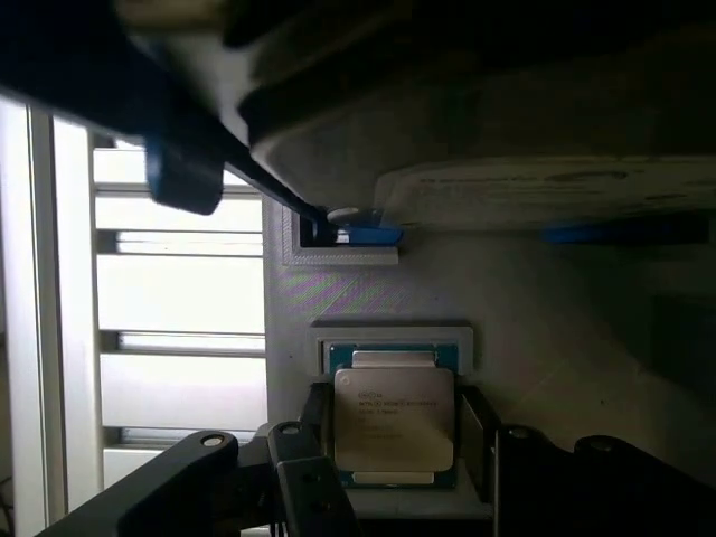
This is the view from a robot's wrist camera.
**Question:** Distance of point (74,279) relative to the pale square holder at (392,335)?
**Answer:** 0.126 meters

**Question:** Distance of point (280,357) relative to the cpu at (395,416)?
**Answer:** 0.048 meters

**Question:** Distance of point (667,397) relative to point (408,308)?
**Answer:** 0.103 meters

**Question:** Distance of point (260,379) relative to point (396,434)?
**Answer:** 0.058 meters

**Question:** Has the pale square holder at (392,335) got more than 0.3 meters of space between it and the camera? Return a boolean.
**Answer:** false

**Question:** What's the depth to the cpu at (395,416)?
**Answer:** 0.152 meters

